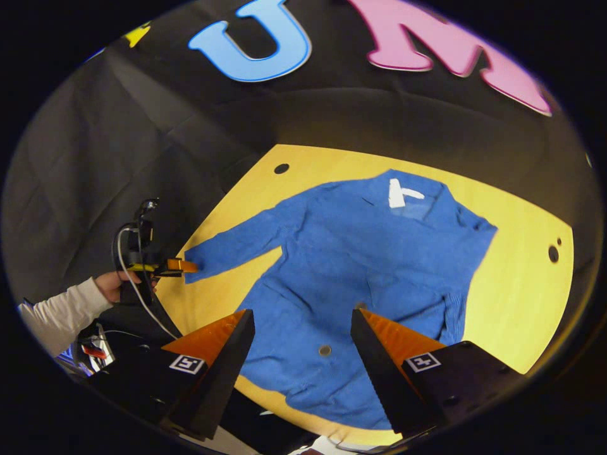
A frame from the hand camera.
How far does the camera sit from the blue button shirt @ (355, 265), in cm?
37.9

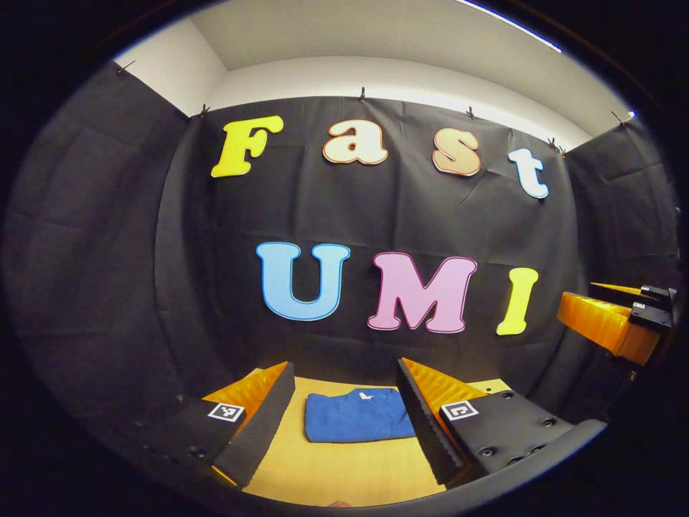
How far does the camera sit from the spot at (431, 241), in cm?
72.2

